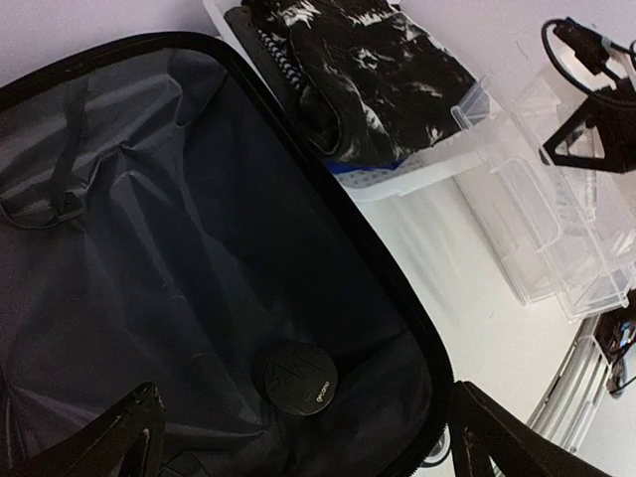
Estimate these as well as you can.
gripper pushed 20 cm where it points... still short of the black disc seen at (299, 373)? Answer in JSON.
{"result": false}
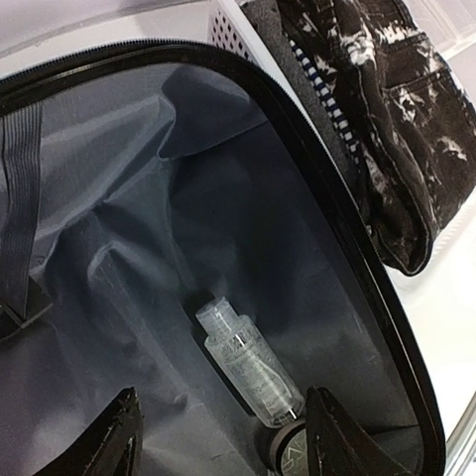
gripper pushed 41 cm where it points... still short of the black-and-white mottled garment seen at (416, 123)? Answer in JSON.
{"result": false}
